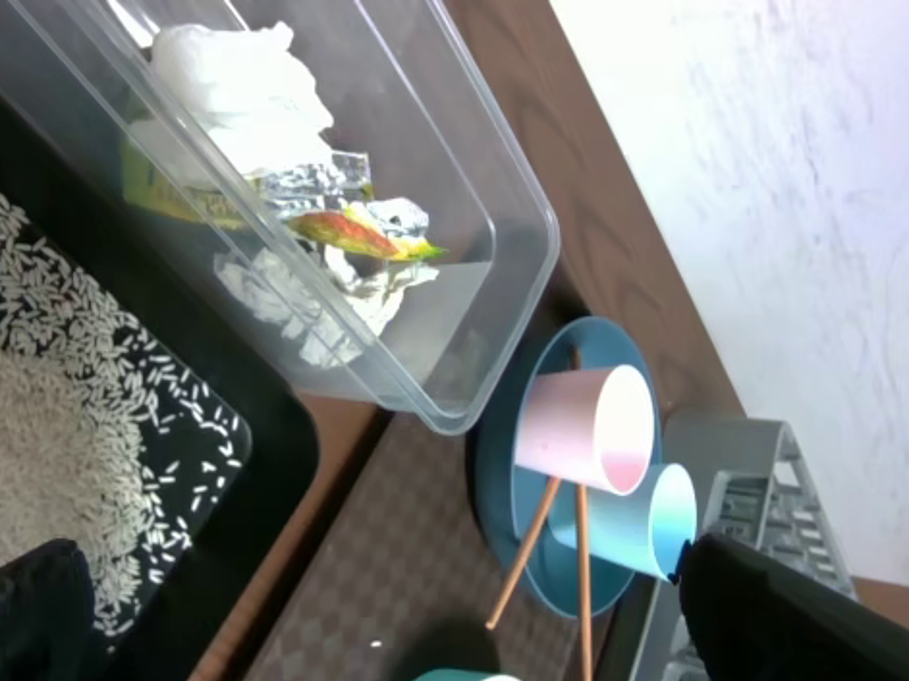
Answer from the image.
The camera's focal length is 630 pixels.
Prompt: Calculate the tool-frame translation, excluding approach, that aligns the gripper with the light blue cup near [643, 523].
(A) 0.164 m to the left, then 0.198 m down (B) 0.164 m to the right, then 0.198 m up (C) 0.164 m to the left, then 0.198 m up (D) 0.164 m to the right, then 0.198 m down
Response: D

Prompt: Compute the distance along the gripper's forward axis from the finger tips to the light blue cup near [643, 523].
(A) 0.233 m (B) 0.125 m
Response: A

